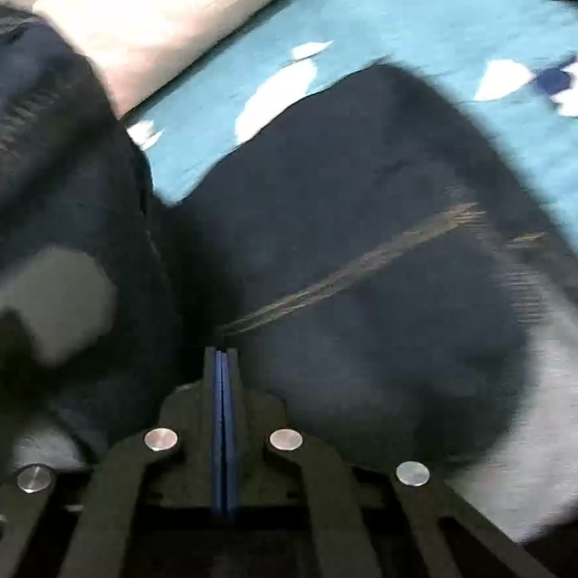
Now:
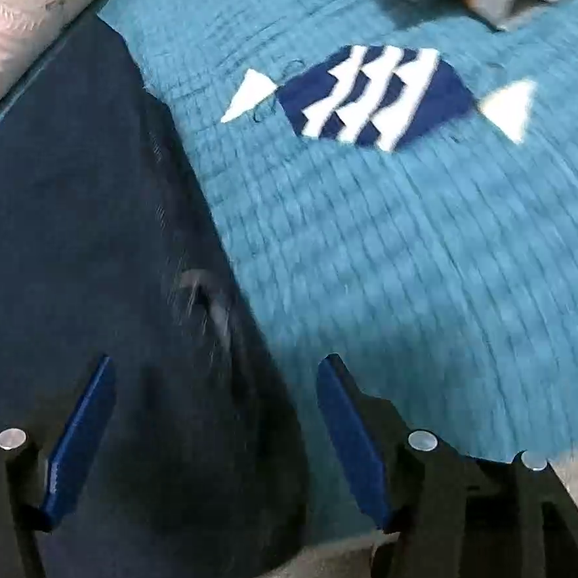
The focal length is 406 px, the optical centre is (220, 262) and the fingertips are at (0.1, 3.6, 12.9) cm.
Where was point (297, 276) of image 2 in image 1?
out of view
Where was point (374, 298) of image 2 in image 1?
out of view
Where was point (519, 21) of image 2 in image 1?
out of view
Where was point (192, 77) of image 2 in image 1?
[436, 61]
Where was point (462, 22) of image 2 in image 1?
out of view
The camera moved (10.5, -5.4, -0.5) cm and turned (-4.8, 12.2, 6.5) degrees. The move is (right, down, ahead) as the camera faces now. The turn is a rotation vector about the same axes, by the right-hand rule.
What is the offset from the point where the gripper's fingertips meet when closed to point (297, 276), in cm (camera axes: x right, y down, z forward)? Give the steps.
Same point in image 1: out of view, so can't triangulate
Estimated depth ≈ 16.8 cm
Right of the camera = (x − centre x) × depth ÷ focal length = (297 − 220) × 16.8 ÷ 406 = 3.2 cm
Down from the camera = (y − centre y) × depth ÷ focal length = (276 − 262) × 16.8 ÷ 406 = 0.6 cm
Offset = (right, down, depth) − fingertips = (3.2, 0.6, 16.8) − (0.1, 3.6, 12.9) = (3.1, -3.0, 3.9) cm
If I closed now, would that point be between the fingertips? no
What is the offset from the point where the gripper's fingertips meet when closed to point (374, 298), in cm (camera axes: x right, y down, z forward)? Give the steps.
Same point in image 1: out of view, so can't triangulate
Estimated depth ≈ 14.5 cm
Right of the camera ≈ 5.8 cm
Down from the camera ≈ 1.4 cm
Offset = (right, down, depth) − fingertips = (5.8, 1.4, 14.5) − (0.1, 3.6, 12.9) = (5.7, -2.2, 1.6) cm
If I closed now, would that point be between the fingertips? no
